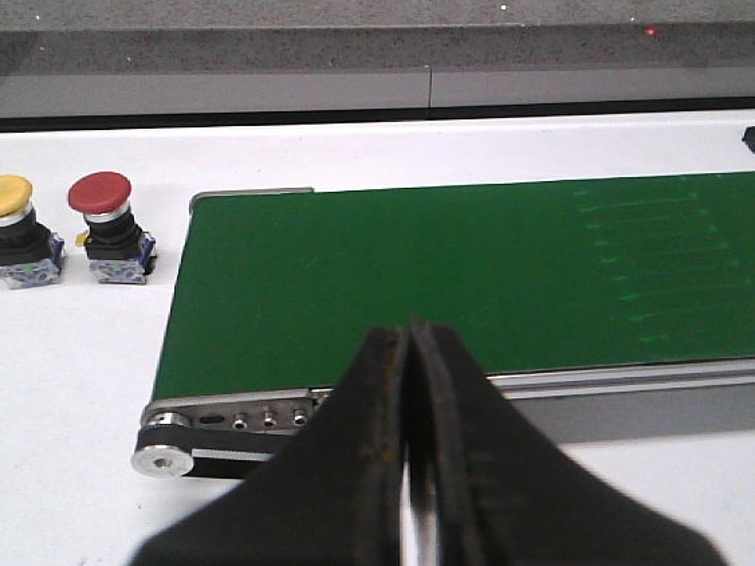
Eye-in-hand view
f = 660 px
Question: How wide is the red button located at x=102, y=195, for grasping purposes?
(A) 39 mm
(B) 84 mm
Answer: (A) 39 mm

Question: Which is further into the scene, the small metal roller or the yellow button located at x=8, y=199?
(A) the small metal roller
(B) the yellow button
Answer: (B) the yellow button

